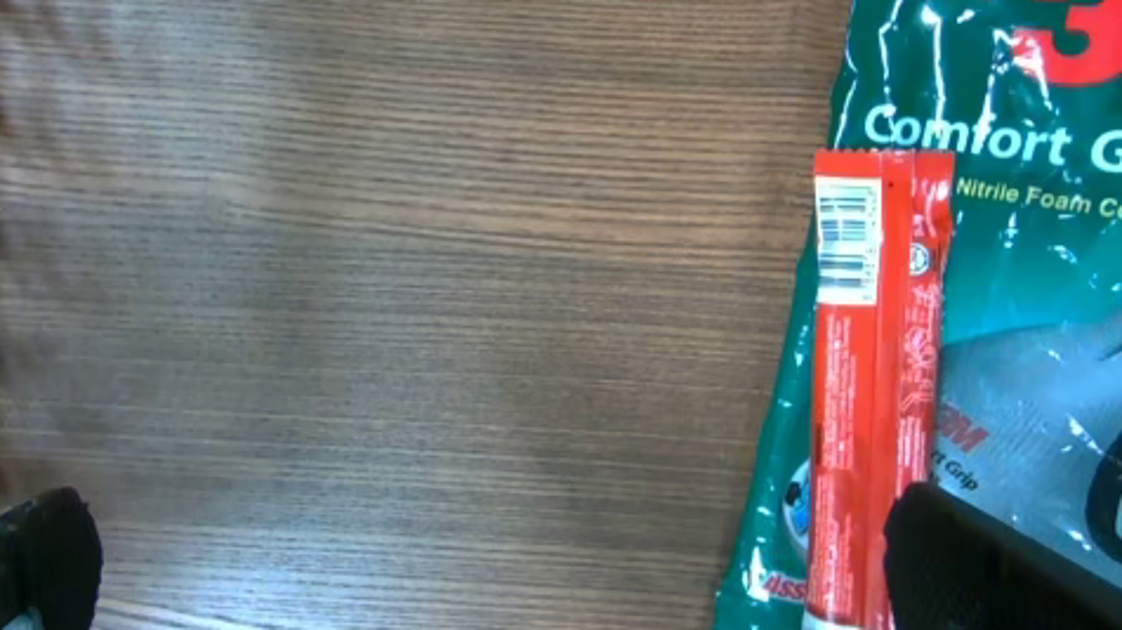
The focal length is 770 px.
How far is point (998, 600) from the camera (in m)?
0.072
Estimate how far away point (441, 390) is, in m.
0.224
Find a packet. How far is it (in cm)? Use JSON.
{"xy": [1047, 36], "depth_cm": 18.1}
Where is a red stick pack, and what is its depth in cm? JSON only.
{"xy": [880, 187], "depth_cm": 19.1}
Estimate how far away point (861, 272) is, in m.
0.191
